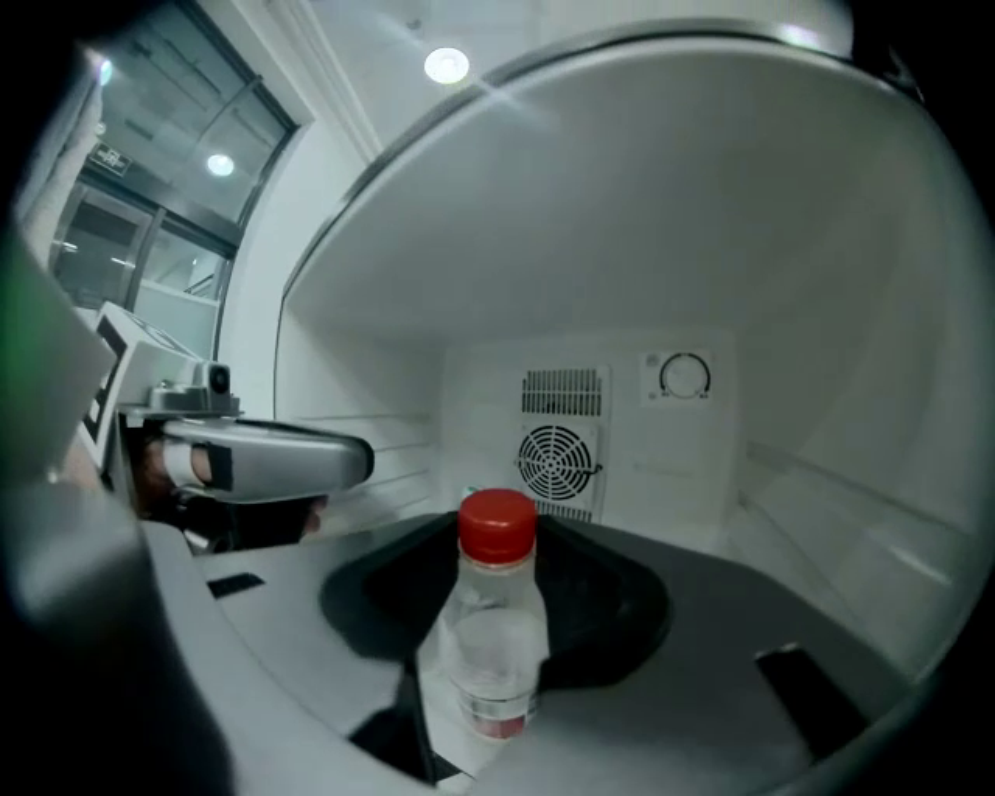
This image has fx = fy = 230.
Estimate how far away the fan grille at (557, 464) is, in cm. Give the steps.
True size ≈ 8.3 cm
Opposite edges: (527, 434), (583, 490)
Apparent size = √((583 - 527)² + (490 - 434)²) = 79 px
Depth = focal length × true size / apparent size = 230 × 8.3 / 79 = 24.2 cm
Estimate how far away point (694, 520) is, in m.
0.165
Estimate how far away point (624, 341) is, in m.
0.205
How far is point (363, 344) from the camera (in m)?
0.230
